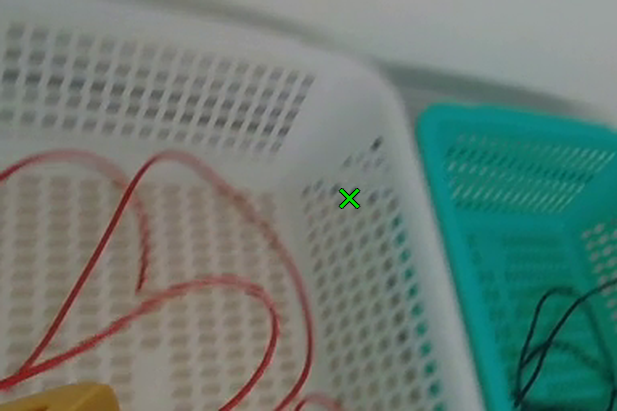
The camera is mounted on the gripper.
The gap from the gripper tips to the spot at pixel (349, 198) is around 12 inches.
